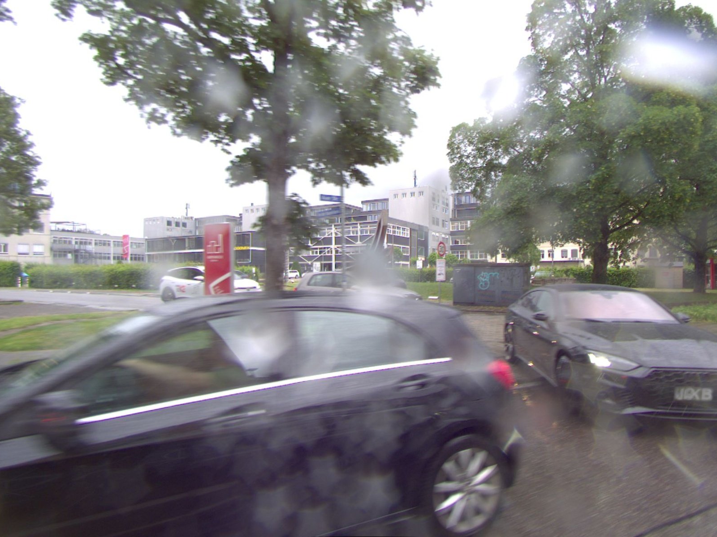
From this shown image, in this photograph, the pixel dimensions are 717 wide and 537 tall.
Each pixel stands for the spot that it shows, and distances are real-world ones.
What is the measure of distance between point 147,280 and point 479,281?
92.6ft

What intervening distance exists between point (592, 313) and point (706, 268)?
1336cm

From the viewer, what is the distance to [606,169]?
1505cm

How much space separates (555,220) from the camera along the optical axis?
1674 cm

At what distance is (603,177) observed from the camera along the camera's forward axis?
49.5ft

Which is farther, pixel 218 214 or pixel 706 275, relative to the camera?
pixel 706 275

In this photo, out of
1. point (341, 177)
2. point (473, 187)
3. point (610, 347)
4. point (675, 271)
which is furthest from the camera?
point (675, 271)

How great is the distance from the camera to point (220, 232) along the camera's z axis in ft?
38.7

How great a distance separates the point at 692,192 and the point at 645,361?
14.3 metres

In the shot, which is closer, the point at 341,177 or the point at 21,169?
the point at 341,177

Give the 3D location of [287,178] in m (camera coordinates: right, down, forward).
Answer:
(-1.08, -1.31, 6.71)

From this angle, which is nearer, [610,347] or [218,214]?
[610,347]

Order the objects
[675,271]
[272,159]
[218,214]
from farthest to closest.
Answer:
1. [675,271]
2. [218,214]
3. [272,159]

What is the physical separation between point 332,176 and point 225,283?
528 cm

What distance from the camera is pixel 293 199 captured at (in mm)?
7231

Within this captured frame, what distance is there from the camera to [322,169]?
9.62 meters

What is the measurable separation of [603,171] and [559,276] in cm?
2040

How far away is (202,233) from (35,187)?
1203 cm

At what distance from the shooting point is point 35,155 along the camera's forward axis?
18492 millimetres

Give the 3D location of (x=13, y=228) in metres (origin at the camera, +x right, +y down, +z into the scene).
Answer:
(-15.52, -1.73, 20.13)

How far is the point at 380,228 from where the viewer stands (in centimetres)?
2885

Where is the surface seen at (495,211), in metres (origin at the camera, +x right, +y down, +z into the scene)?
(5.77, -2.32, 18.48)

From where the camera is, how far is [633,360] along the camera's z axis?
433cm
